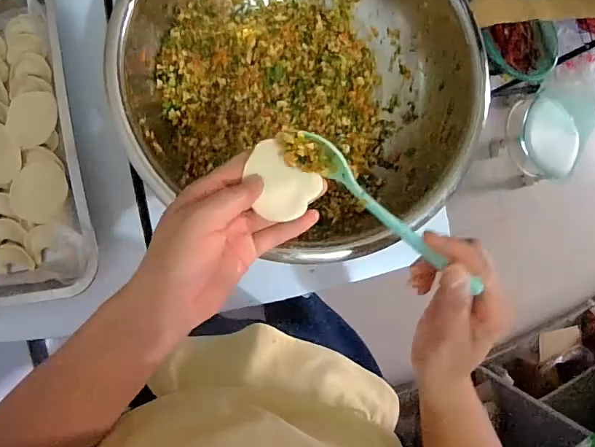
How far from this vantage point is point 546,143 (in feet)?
4.239

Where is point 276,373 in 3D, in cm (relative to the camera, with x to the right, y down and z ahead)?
(-1.5, 13.3, 38.3)

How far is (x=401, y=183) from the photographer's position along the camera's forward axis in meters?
0.446

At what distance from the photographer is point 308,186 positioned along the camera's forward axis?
0.327 metres

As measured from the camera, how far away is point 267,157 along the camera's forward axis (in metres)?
0.317

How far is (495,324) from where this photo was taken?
1.330 meters

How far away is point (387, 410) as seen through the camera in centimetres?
42.6

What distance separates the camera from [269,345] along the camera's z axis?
1.316 ft

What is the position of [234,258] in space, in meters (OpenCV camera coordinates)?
(-0.043, 0.025, 0.310)

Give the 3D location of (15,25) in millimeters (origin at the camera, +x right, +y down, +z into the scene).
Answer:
(-317, -220, 397)

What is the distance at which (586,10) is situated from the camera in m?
0.497

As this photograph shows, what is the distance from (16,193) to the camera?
0.411m

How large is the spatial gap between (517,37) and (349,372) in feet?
2.823
